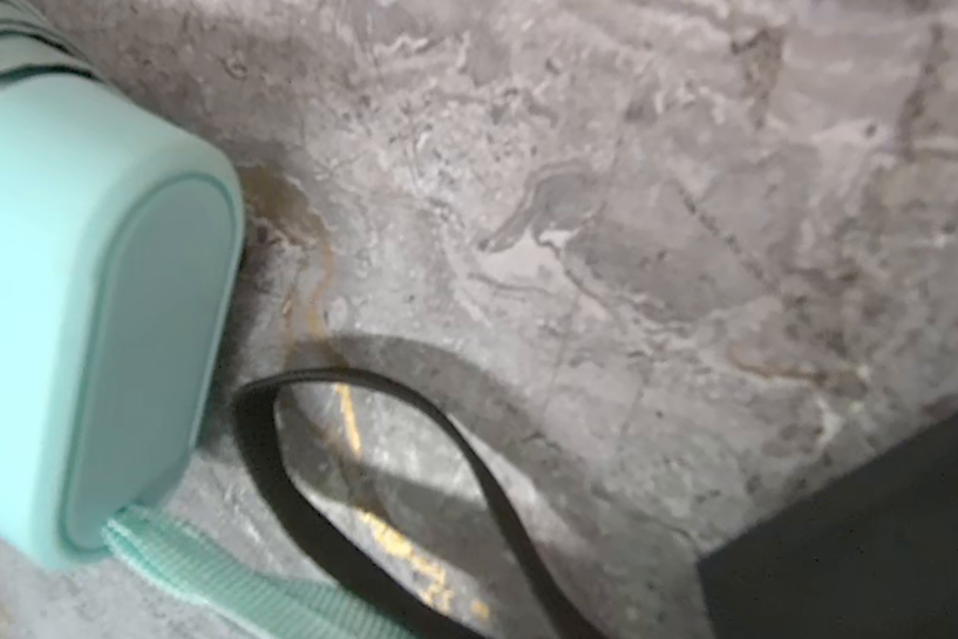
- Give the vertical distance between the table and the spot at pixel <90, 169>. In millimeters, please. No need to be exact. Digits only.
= 33
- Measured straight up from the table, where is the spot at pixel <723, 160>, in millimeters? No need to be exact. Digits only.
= 0
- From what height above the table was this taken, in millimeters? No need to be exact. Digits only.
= 95
